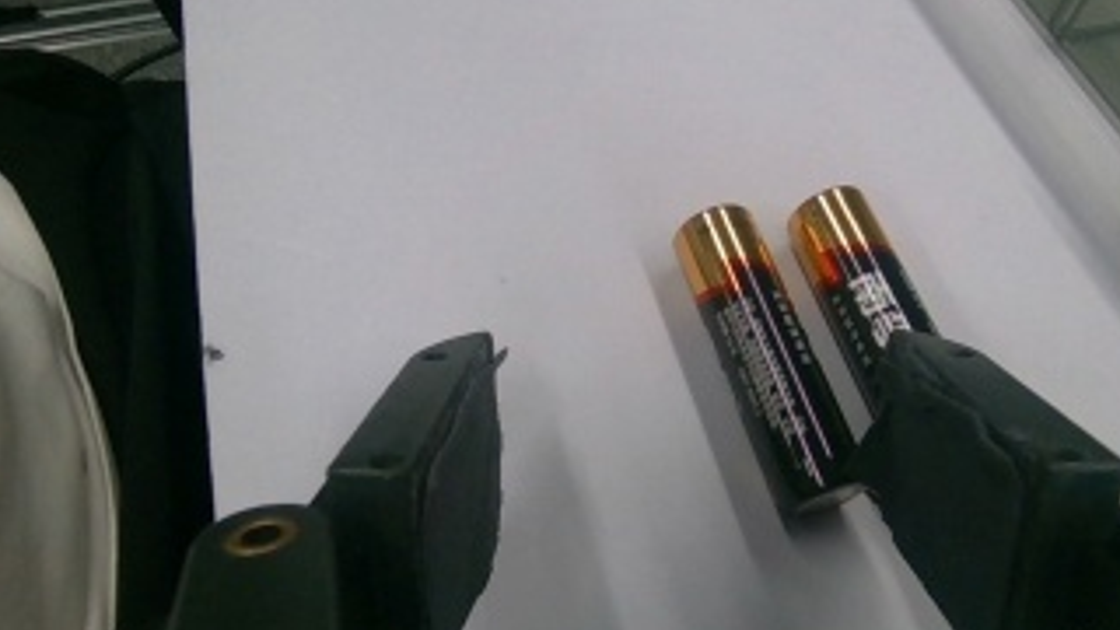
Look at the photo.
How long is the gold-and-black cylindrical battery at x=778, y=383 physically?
51 mm
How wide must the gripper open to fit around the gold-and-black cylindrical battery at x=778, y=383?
12 mm
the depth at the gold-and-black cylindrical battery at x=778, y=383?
112 mm
